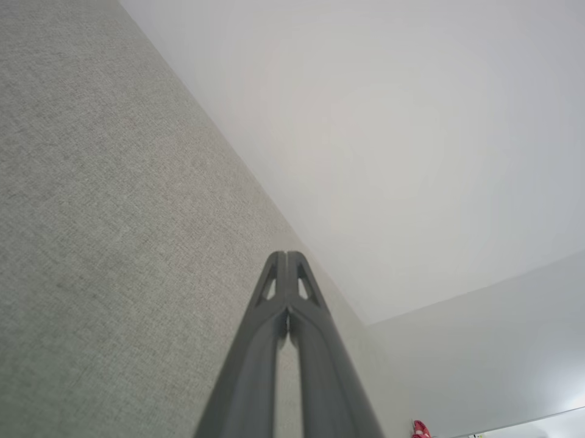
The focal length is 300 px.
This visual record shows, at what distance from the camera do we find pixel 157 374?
0.579 ft

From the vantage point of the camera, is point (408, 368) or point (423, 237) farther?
point (408, 368)

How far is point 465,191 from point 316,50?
414 mm

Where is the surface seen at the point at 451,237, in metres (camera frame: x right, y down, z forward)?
(0.366, 0.043, 0.692)

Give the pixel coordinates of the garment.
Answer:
[420, 429]

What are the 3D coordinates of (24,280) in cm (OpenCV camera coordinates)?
(-12.8, 3.0, 14.0)

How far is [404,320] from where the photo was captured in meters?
0.864

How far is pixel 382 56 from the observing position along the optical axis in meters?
0.497

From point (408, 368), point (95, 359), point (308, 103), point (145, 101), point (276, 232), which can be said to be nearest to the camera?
point (95, 359)

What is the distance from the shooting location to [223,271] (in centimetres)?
26.2

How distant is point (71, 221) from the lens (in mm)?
170

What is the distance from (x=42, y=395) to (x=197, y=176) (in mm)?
208

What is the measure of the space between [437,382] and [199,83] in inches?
44.48

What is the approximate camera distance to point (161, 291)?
201mm

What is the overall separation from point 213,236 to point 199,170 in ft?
0.254

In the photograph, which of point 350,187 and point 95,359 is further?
point 350,187

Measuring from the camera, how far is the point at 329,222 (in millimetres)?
705

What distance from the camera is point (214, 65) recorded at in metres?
0.538
